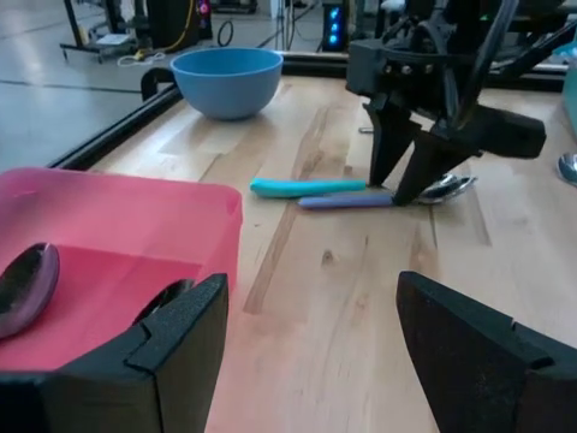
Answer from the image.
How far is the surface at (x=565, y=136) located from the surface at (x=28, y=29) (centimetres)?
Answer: Approximately 554.7 centimetres.
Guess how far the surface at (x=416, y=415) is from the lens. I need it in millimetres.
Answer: Approximately 200 millimetres.
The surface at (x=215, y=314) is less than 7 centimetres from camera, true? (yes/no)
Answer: No.
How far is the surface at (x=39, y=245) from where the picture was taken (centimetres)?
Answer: Approximately 26.7 centimetres.
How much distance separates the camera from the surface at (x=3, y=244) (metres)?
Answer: Approximately 0.281 metres.
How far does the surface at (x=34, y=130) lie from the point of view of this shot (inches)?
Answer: Approximately 95.7 inches.
